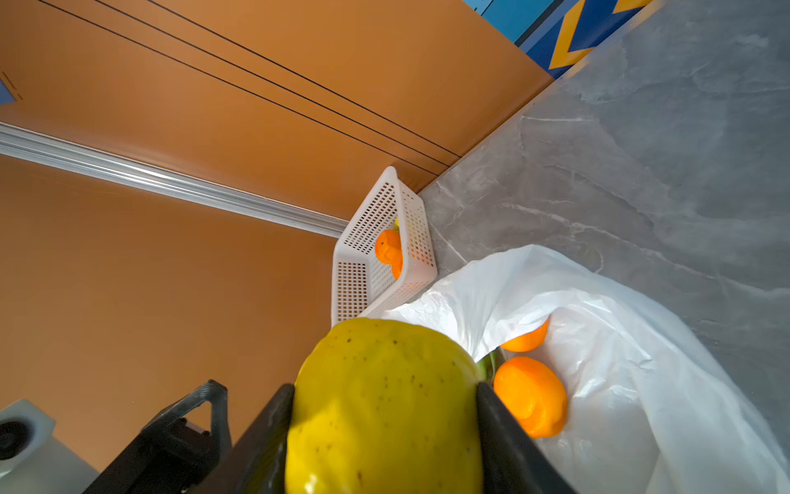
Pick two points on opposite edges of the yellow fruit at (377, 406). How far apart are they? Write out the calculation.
Real span ~ 5.5 cm
Edge pixels: (293, 406), (475, 406)
Apparent span = 475 - 293 = 182 px
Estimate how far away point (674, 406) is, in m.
0.234
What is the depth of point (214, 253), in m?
0.681
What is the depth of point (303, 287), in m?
0.766
